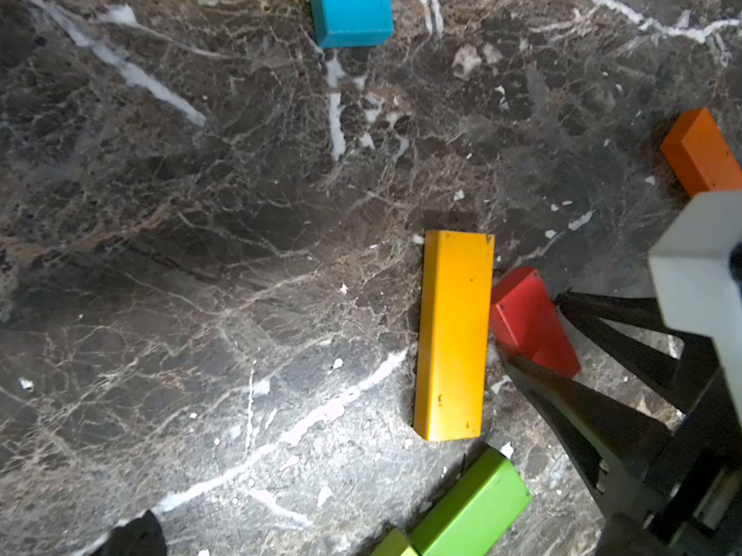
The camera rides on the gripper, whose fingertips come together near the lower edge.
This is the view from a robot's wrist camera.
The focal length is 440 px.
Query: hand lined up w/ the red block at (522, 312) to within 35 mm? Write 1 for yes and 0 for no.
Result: 0
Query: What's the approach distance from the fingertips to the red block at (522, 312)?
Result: Around 124 mm to go.
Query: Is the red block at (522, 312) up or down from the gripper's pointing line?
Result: Move down.
